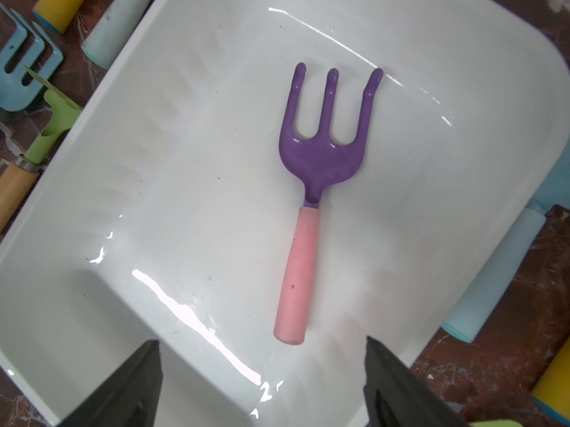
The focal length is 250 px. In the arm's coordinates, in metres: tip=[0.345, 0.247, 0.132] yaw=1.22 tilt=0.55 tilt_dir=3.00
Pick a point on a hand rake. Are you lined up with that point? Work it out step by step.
Hand rake: at (301, 262)
Where the gripper would land: (278, 283)
Error right in the picture ≈ 0.018 m
Error up in the picture ≈ 0.020 m
Picture right, in the arm's axes = (cos(yaw), sin(yaw)) = (cos(1.22), sin(1.22)) = (0.344, 0.939)
Picture up, in the arm's axes = (-sin(yaw), cos(yaw)) = (-0.939, 0.344)
Move = error right × picture right + error up × picture up = 0.018 × (0.344, 0.939) + 0.020 × (-0.939, 0.344) = (-0.013, 0.024) m
Goal = tip + move = (0.345, 0.247) + (-0.013, 0.024) = (0.332, 0.271) m
Distance to move = √((-0.013)² + 0.024²) = 0.027 m
Lined up (within 0.02 m)? 0.027 ≥ 0.02, so no
